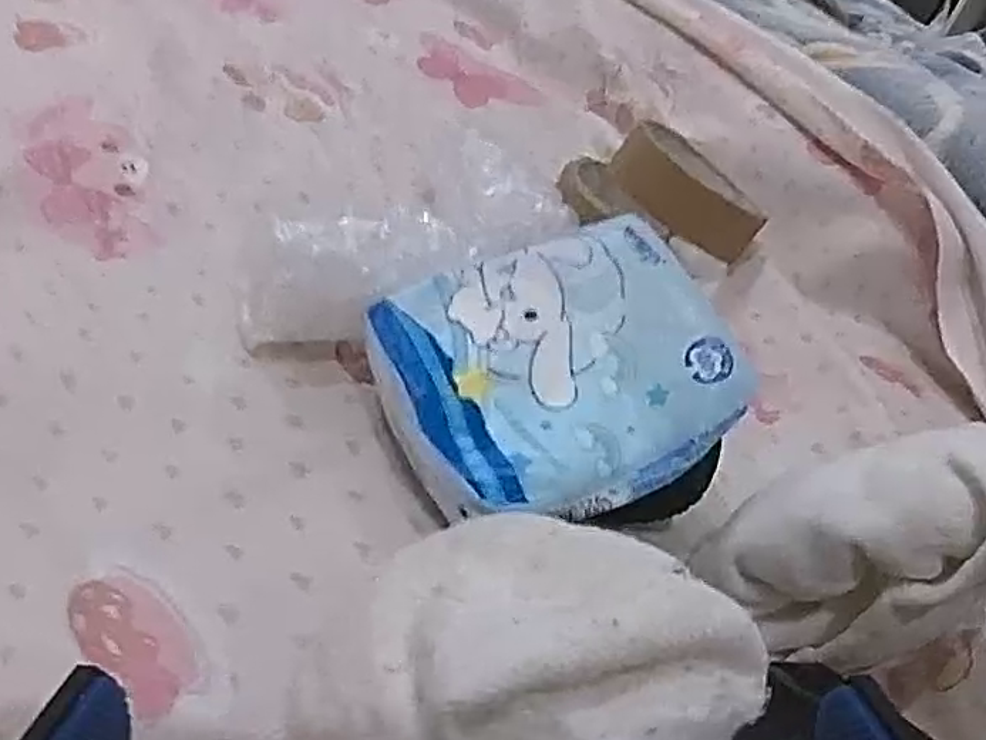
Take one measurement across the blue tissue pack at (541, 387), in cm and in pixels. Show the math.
Physical size ≈ 7.6 cm
Endpoints: (395, 434), (727, 328)
Size in the image = √((727 − 395)² + (434 − 328)²) = 349 px
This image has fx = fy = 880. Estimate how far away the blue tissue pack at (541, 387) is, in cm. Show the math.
Depth = focal length × physical size ÷ size in the image = 880 × 7.6 ÷ 349 = 19.2 cm
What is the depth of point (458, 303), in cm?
18.8
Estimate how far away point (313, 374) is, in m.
0.201
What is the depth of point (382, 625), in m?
0.118
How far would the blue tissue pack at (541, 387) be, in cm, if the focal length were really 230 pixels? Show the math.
Depth = focal length × physical size ÷ size in the image = 230 × 7.6 ÷ 349 = 5.0 cm
